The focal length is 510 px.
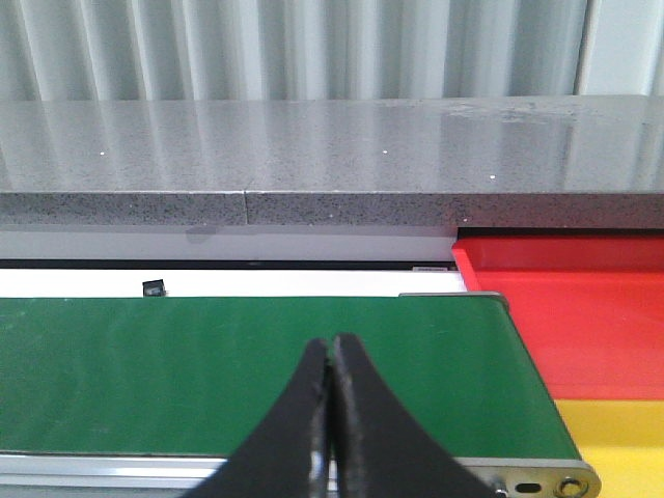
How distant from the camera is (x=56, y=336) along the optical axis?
0.34 metres

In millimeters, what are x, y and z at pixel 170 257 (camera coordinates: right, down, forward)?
(-178, 24, 579)

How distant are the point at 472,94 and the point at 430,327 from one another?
787mm

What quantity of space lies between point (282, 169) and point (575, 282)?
337 mm

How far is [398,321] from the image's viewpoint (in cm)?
35.0

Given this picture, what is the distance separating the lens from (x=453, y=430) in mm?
258

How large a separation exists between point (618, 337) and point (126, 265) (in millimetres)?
503

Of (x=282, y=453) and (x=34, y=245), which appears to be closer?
(x=282, y=453)

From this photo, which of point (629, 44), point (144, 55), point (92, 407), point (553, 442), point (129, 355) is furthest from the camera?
point (144, 55)

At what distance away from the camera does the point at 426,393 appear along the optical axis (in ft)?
0.93

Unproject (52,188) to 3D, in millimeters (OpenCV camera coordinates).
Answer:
(-297, -52, 556)

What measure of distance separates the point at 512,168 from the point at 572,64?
1.728 ft

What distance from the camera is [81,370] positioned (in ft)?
1.02

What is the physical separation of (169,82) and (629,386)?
971 mm

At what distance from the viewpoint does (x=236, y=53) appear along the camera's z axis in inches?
41.27

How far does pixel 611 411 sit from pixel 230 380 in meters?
0.24

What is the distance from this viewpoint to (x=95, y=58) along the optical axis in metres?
1.04

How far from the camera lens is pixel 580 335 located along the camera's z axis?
0.44 meters

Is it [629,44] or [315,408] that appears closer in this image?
[315,408]

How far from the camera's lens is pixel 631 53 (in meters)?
0.94

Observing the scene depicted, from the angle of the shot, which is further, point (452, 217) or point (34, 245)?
point (34, 245)

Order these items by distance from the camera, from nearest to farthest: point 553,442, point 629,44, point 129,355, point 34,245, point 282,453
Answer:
point 282,453 < point 553,442 < point 129,355 < point 34,245 < point 629,44

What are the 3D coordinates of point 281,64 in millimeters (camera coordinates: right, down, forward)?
(-96, -354, 1056)
